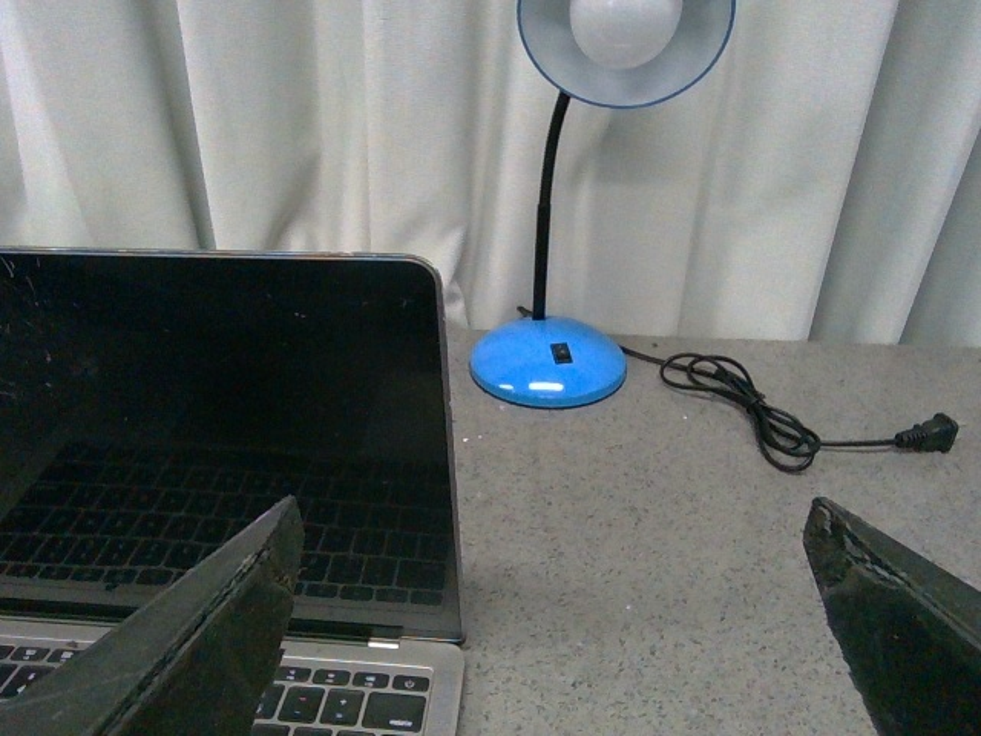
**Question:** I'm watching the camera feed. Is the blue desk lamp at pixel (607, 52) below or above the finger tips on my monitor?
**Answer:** above

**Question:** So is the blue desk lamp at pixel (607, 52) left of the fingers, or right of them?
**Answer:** right

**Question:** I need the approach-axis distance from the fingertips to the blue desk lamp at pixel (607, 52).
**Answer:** 30.8 cm

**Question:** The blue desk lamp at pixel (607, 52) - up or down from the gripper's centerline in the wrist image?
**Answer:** up

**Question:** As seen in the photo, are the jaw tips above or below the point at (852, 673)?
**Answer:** above

